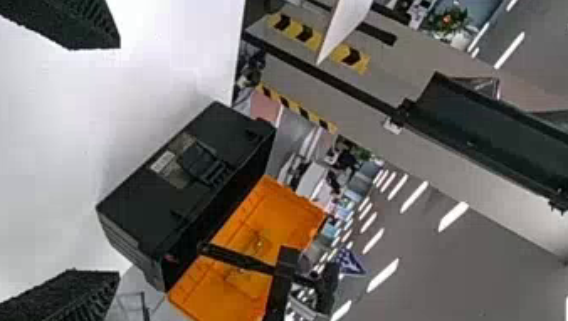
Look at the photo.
Measured from the camera, the farther of the point at [142, 94] and the point at [301, 226] is the point at [301, 226].
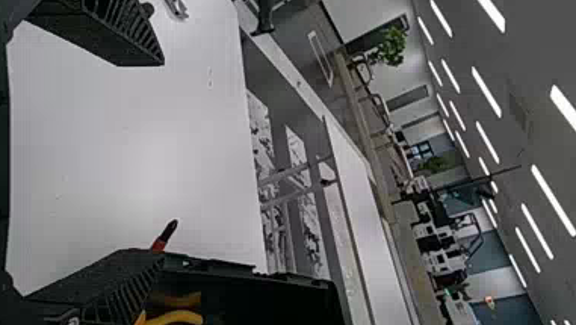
Measured from the camera, the farther of the point at [309, 271] and the point at [495, 281] is the point at [495, 281].
